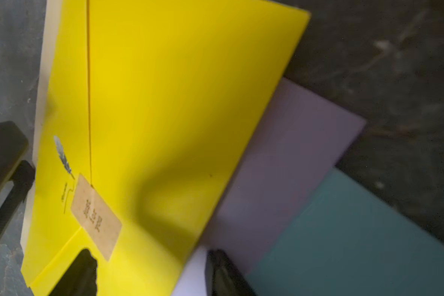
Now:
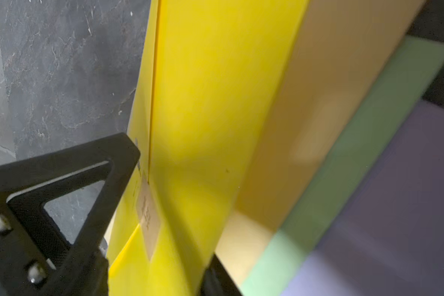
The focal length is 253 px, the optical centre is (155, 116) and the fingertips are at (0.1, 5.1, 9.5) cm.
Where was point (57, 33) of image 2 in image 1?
out of view
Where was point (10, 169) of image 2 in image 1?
out of view
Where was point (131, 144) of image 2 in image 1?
[18, 131]
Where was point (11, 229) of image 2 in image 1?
out of view
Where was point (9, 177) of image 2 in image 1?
out of view
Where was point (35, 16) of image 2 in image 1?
out of view
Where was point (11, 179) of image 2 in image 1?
out of view
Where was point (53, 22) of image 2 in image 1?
out of view
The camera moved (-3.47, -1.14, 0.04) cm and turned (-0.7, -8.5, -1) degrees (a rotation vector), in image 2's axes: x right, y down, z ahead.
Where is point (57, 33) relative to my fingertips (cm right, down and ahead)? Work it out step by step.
In image 1: out of view, so can't triangulate
Depth by eye ≈ 24.0 cm
Right of the camera ≈ -9.3 cm
Down from the camera ≈ -7.3 cm
From the fingertips = (right, down, depth) - fingertips = (-9.3, -7.3, 24.0) - (0.1, 5.1, 9.5) = (-9.4, -12.4, 14.5) cm
Between the fingers? no
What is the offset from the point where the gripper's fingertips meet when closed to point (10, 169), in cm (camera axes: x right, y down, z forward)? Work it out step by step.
In image 1: out of view, so can't triangulate
Depth by eye ≈ 10.5 cm
Right of the camera = (x - centre x) × depth / focal length = (10 - 155) × 10.5 / 253 = -6.0 cm
Down from the camera = (y - centre y) × depth / focal length = (169 - 116) × 10.5 / 253 = 2.2 cm
From the fingertips = (right, down, depth) - fingertips = (-6.0, 2.2, 10.5) - (0.1, 5.1, 9.5) = (-6.1, -2.9, 1.0) cm
Between the fingers? no
